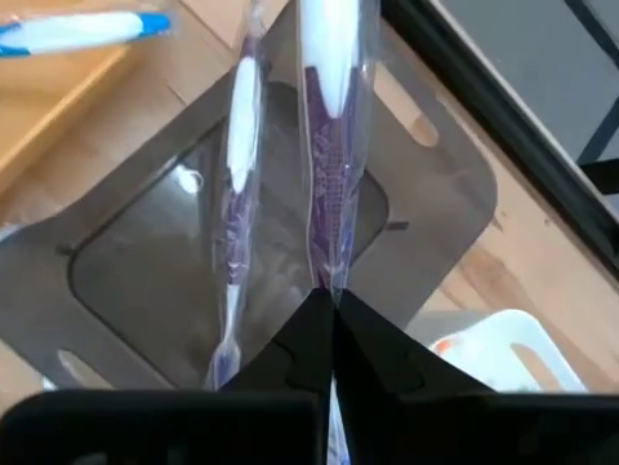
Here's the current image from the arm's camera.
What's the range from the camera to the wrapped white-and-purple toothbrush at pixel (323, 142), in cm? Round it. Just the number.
11
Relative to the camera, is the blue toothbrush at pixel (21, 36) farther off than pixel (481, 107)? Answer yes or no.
No
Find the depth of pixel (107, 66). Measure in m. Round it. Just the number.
0.18
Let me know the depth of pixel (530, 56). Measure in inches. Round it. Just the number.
59
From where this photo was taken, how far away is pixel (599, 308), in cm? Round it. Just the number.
34
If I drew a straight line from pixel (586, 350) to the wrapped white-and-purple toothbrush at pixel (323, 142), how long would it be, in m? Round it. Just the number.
0.34
